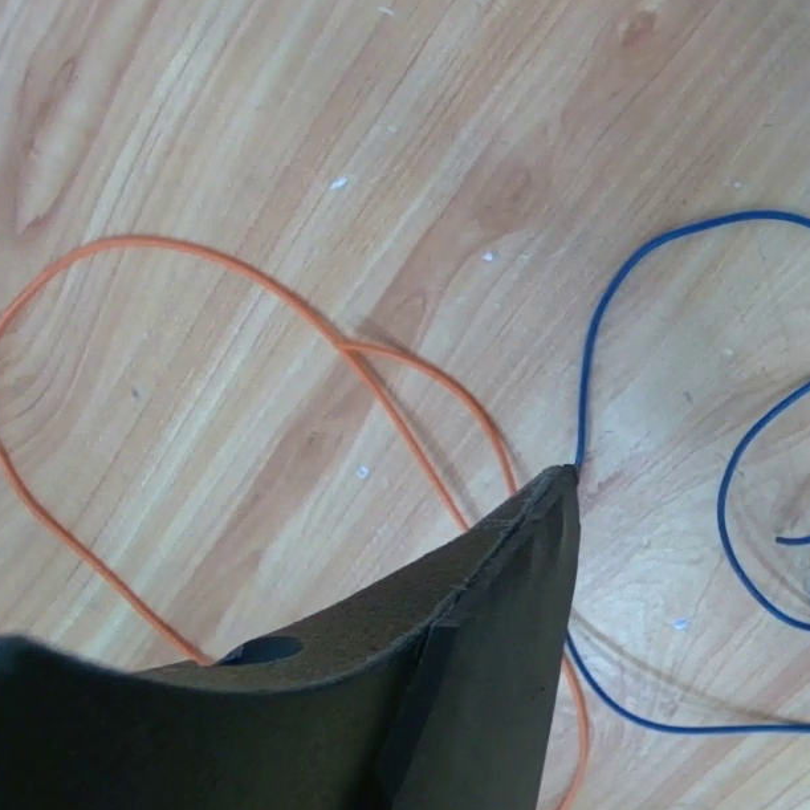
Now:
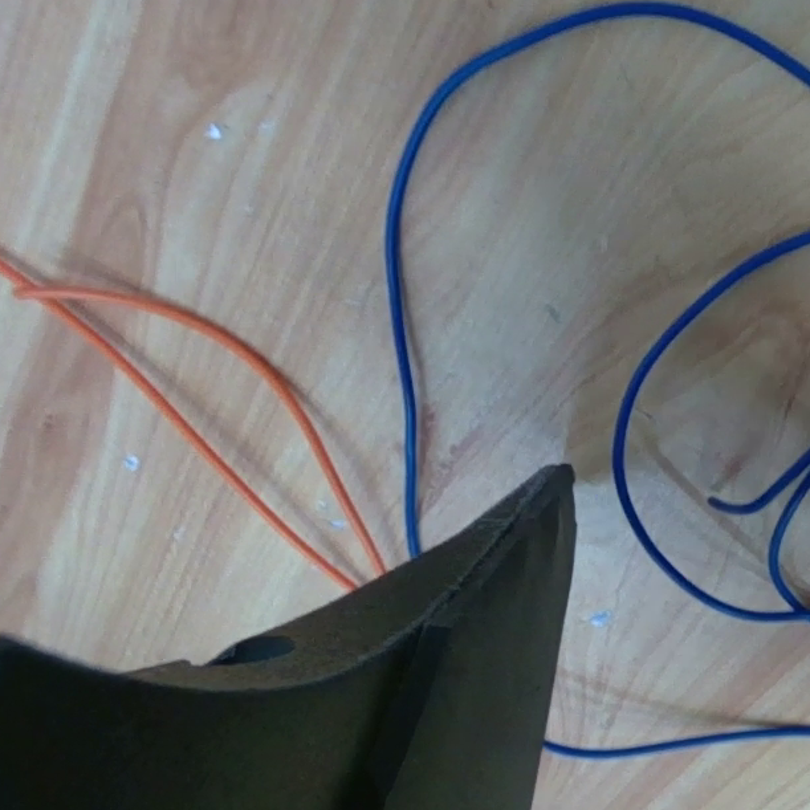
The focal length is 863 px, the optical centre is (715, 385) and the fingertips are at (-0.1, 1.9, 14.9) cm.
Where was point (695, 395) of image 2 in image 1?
[775, 462]
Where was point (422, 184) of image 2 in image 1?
[617, 304]
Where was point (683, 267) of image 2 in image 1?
[779, 375]
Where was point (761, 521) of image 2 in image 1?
[808, 556]
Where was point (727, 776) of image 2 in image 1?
[756, 765]
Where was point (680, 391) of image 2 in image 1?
[765, 458]
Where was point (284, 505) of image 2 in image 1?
[468, 514]
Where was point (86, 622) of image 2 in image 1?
[288, 593]
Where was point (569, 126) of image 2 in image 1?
[719, 279]
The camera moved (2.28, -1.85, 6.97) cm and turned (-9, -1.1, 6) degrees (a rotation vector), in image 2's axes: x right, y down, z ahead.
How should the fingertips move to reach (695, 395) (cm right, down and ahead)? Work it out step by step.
Same point in image 1: (775, 462)
Lens distortion: small
With the camera's turn undone = (775, 462) rotated by (9, 1.1, -6) degrees = (792, 319)
Shift in x = 792 - 695 = 97 px
Pixels from centre = 792 - 715 = 77 px
Depth = (focal length * move right - pixels from centre * move ahead) / shift = (863 * 2.28 - 77 * 6.97) / 97 = (1967.64 - 536.69) / 97 = 1430.95 / 97 = 14.8 cm
Right of the camera = (x - centre x) * depth / focal length = (695 - 715) * 14.8 / 863 = -0.3 cm
Down from the camera = (y - centre y) * depth / focal length = (395 - 385) * 14.8 / 863 = 0.2 cm
From the fingertips = (right, down, depth) - fingertips = (-0.3, 0.2, 14.8) - (-0.1, 1.9, 14.9) = (-0.2, -1.7, -0.1) cm
Between the fingers? maybe
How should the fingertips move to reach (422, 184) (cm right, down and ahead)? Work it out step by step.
Same point in image 1: (617, 304)
Lens distortion: small
With the camera's turn undone = (617, 304) rotated by (9, 1.1, -6) degrees = (616, 175)
Shift in x = 616 - 422 = 194 px
Pixels from centre = 616 - 715 = -99 px
Depth = (focal length * move right - pixels from centre * move ahead) / shift = (863 * 2.28 - (-99) * 6.97) / 194 = (1967.64 - (-690.03)) / 194 = 2657.67 / 194 = 13.7 cm
Right of the camera = (x - centre x) * depth / focal length = (422 - 715) * 13.7 / 863 = -4.7 cm
Down from the camera = (y - centre y) * depth / focal length = (184 - 385) * 13.7 / 863 = -3.2 cm
From the fingertips = (right, down, depth) - fingertips = (-4.7, -3.2, 13.7) - (-0.1, 1.9, 14.9) = (-4.6, -5.1, -1.2) cm
Between the fingers? no
